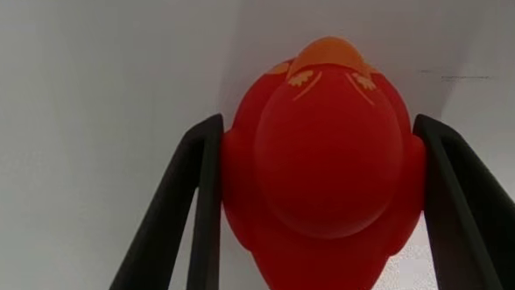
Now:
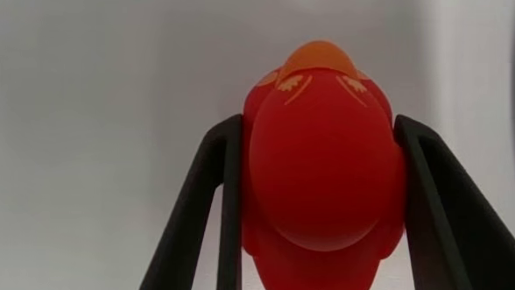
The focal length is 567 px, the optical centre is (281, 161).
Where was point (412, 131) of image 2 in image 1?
on the gripper
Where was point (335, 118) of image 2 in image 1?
moved
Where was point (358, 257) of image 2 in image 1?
on the gripper
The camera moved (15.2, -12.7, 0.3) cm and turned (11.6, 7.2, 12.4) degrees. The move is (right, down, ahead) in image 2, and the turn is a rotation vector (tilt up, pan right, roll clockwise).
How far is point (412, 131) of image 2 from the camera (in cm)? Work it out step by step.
Match in image 1: it moves with the camera, so can't triangulate
Depth ~ 11.2 cm
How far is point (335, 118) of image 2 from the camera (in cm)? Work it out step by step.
Match in image 1: it moved, so can't triangulate
Depth ~ 9.9 cm
